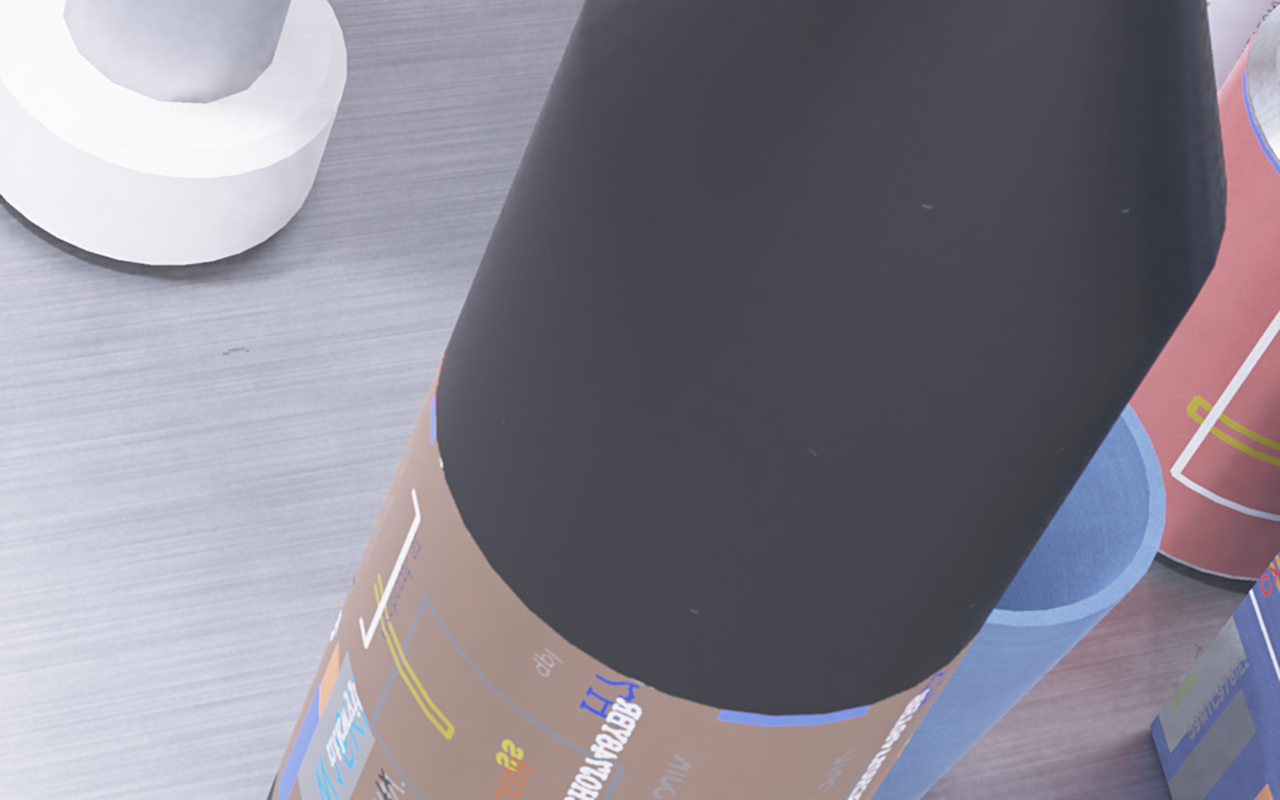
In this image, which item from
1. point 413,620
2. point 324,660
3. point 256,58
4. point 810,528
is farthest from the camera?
point 256,58

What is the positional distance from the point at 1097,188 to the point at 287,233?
32.2 cm

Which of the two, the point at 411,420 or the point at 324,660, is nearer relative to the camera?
the point at 324,660

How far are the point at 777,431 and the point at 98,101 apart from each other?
276mm

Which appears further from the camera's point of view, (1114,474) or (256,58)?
(256,58)

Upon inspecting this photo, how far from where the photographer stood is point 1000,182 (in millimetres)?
420

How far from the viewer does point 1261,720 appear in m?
0.666

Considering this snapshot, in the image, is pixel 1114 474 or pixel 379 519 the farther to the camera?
pixel 1114 474

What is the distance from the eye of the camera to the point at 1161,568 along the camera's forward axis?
2.411ft

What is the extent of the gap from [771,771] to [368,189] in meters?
0.263

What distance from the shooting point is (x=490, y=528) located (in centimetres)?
48.8

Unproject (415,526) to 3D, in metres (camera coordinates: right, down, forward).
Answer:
(-0.032, 0.018, 0.511)

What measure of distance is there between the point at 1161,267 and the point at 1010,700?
20.7 cm

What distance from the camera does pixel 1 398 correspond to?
67.7 cm

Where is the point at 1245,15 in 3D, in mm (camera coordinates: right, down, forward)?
(124, -79, 727)

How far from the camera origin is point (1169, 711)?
70.0 centimetres

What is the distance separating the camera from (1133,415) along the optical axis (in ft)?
2.087

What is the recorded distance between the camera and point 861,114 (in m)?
0.418

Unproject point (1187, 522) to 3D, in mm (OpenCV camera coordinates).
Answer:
(112, 25, 723)

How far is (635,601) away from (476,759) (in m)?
0.053

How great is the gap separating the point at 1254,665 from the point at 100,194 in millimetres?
238

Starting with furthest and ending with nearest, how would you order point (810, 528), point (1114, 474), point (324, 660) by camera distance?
point (1114, 474) > point (324, 660) > point (810, 528)

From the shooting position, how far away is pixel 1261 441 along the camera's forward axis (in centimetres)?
70.0
